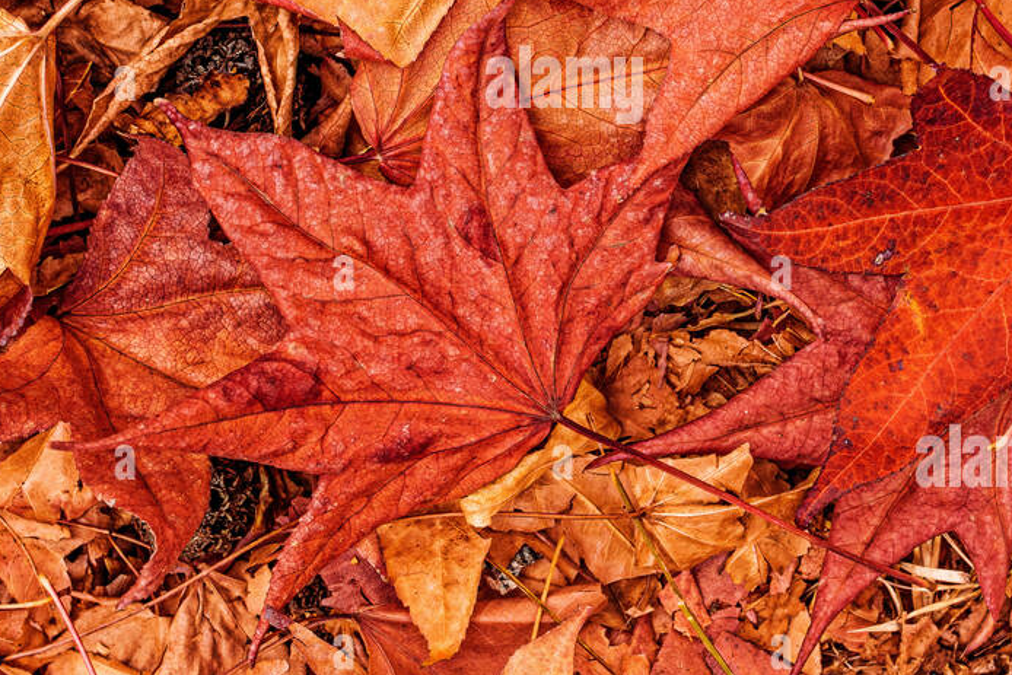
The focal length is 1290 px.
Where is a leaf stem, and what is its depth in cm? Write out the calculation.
Pixel: (735, 502)
Edges: (557, 419), (922, 585)
Apparent size = √((922 - 557)² + (585 - 419)²) = 401 px
Real size ≈ 8.3 cm
Distance from the camera = focal length × real size / apparent size = 1290 × 8.3 / 401 = 26.7 cm
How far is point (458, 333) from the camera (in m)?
0.26
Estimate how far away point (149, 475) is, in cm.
27.4
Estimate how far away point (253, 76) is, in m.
0.29
